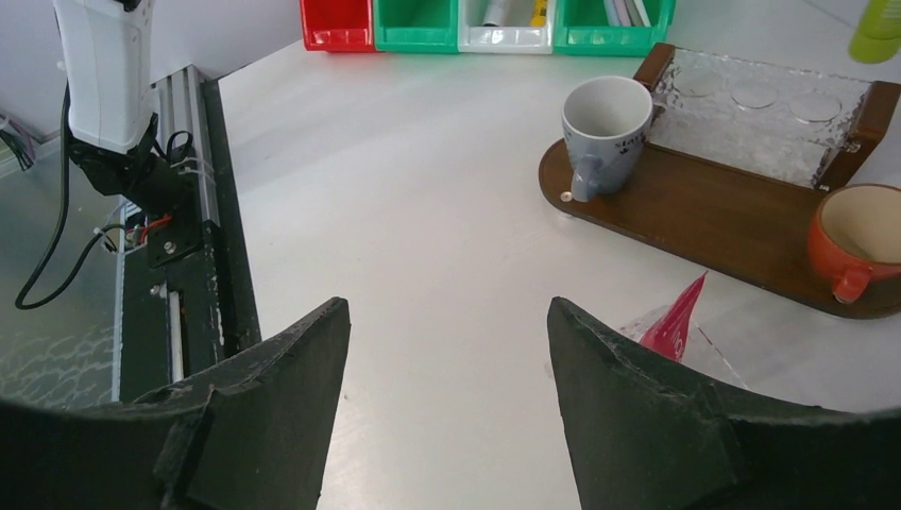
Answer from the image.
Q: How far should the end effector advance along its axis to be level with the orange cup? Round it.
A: Estimated 5 in.
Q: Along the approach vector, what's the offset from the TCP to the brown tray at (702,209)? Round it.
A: Approx. 8 in.
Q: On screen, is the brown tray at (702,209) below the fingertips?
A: No.
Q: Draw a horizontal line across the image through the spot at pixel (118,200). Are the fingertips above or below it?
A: In the image, the fingertips are below the spot at pixel (118,200).
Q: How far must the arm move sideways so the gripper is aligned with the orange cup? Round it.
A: It's 11 in to the right.
